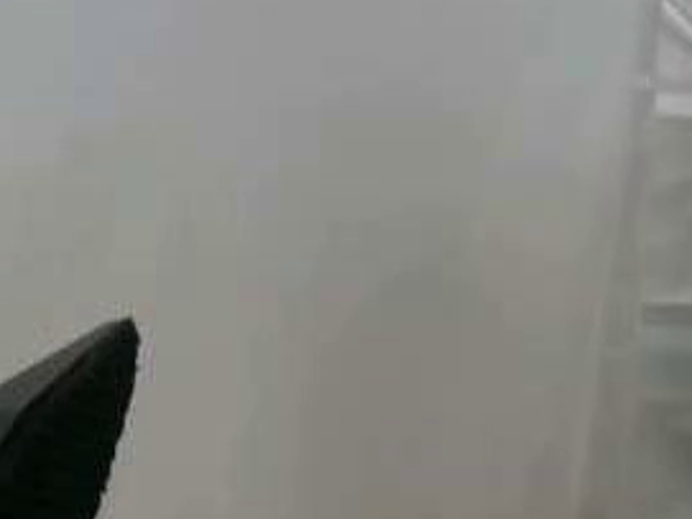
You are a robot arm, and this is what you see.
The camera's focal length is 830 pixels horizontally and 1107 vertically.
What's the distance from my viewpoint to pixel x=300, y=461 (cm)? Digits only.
54.0
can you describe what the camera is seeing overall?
most of the view is a blurry, plain greyish surface with very little detail. a dark pointed tip pokes in at the lower left, and along the right edge there's a strip of something pale with light and dark bands. it's hard to tell what the surface or the strip actually is.
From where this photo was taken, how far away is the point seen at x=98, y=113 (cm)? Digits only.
51.0
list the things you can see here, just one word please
gripper
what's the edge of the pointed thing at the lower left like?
finely ridged or jagged
